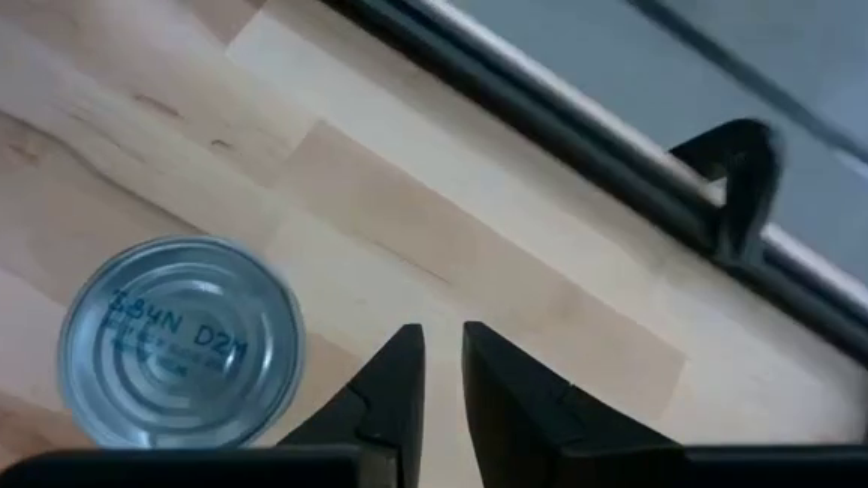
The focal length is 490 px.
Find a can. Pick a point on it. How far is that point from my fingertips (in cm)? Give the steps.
Where the fingertips would meet: at (454, 354), depth ≈ 10.9 cm
Can: at (183, 344), depth ≈ 17.6 cm
Forward = object depth - fingertip depth = 17.6 - 10.9 = 6.7 cm
Right of the fingertips ≈ -9.1 cm
Down from the fingertips ≈ 0.8 cm
Straight-line distance = √(forward² + right² + down²) = √(6.7² + (-9.1)² + 0.8²) = 11.3 cm
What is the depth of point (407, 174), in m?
0.237
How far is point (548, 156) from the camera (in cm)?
25.3
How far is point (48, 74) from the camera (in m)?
0.212
